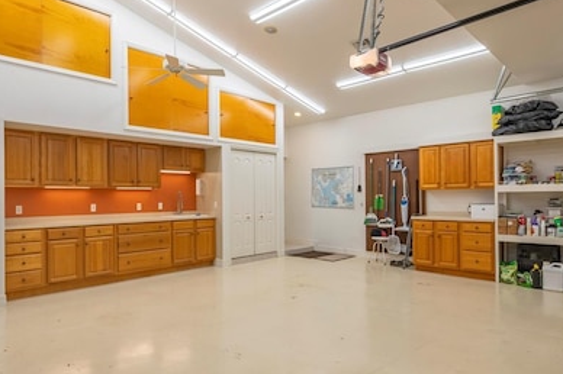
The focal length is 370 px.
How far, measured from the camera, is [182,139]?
6.33m

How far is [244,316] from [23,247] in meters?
3.07

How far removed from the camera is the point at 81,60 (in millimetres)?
5147

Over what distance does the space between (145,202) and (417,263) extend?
4944 millimetres

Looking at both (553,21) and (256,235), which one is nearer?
(553,21)

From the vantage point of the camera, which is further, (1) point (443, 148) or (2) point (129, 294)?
(1) point (443, 148)

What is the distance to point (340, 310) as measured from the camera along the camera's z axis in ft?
13.4

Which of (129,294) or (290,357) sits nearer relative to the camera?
(290,357)

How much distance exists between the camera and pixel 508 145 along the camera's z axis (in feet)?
19.4

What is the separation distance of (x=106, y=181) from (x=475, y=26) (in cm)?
528

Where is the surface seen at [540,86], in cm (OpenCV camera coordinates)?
(396, -153, 579)

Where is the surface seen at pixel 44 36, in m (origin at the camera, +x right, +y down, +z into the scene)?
(-3.15, -1.98, 4.81)

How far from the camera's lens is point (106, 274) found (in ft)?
17.6

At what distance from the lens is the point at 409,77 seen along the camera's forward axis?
630 centimetres

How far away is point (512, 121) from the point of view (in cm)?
546

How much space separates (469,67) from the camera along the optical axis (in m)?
5.72

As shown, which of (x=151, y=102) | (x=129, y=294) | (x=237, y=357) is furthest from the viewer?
(x=151, y=102)

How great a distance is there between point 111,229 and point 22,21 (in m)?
2.97

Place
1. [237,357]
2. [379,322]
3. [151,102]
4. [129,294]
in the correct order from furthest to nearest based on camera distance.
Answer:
[151,102]
[129,294]
[379,322]
[237,357]

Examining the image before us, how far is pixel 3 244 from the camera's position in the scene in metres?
4.38

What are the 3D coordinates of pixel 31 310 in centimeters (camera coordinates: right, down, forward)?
(-289, 143, 409)

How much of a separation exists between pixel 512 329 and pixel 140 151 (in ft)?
18.4

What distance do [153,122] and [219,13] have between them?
1.97 meters
